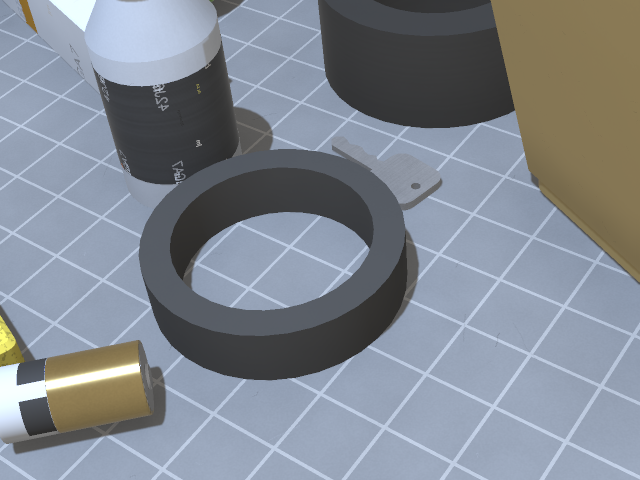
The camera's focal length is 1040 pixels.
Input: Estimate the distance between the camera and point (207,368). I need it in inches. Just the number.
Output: 14.6
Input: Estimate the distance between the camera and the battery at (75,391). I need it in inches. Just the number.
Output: 13.4
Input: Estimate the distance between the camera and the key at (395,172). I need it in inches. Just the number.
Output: 17.1
